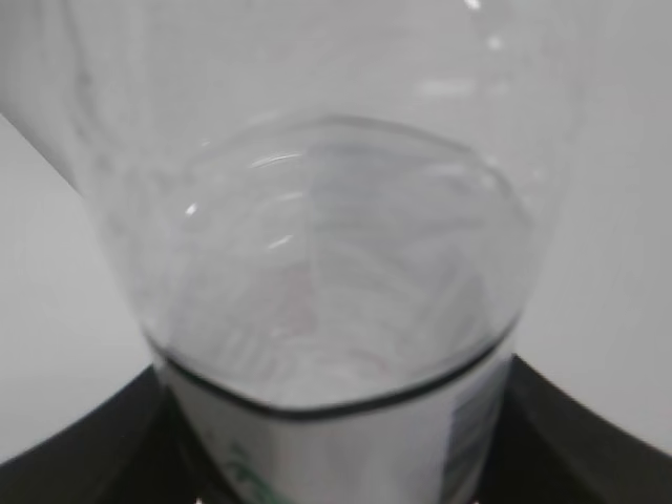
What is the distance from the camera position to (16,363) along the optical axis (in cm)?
40.7

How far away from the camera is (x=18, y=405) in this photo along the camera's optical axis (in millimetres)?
375

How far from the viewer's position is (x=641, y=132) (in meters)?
0.400

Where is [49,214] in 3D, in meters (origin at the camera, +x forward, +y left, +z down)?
(0.635, 0.353, -0.023)

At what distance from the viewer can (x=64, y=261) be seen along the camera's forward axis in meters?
0.566

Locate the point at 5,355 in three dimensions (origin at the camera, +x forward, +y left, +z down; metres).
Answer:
(0.408, 0.262, 0.096)

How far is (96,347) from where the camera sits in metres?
0.475

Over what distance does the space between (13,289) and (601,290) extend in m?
0.514

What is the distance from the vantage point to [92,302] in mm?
530

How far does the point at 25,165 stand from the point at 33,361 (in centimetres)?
39.2

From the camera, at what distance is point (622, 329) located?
41.3cm

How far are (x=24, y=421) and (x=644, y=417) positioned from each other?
0.474 m

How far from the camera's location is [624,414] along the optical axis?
1.399 ft

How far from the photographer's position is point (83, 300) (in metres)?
0.524

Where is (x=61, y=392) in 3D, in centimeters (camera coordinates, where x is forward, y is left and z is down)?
(40.9, 21.8, 12.5)
